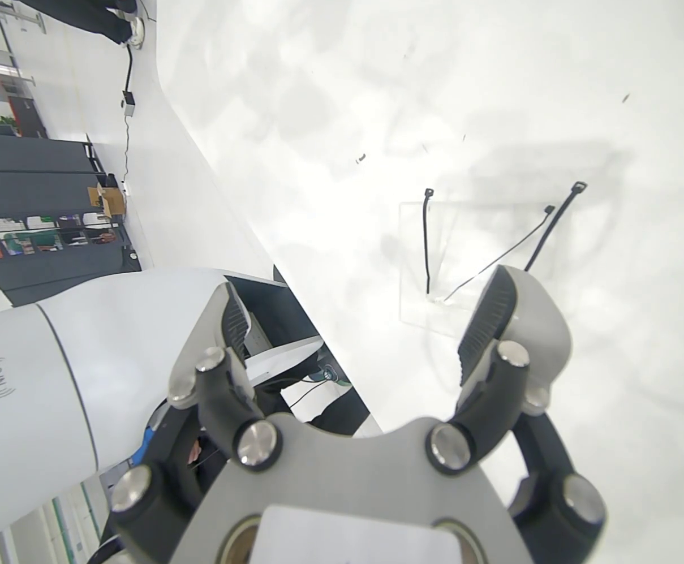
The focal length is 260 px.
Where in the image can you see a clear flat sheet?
(413, 276)

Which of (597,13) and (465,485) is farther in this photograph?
(597,13)

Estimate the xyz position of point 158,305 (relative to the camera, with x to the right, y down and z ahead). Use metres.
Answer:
(-0.250, 0.030, 0.363)

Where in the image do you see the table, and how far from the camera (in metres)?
(334,266), 0.288 metres

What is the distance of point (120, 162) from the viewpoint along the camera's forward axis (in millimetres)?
3406

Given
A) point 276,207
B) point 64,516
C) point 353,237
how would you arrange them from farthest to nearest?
point 64,516 > point 276,207 > point 353,237

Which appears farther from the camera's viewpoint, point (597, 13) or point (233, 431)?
point (597, 13)

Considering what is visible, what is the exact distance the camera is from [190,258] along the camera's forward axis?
2806 mm

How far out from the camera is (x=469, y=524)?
0.052 metres

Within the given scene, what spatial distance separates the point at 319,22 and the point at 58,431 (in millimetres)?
464

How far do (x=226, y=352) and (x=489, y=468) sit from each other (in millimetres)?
259

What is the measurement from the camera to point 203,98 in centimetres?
36.8

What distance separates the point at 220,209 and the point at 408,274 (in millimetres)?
2171

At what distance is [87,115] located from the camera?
363.0 cm

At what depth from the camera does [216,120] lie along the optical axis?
0.363 meters

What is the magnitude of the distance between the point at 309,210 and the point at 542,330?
0.257 meters

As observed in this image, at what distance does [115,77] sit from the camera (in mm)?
2623

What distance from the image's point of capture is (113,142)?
3308mm

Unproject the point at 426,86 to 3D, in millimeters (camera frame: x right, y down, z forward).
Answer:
(61, -141, 168)
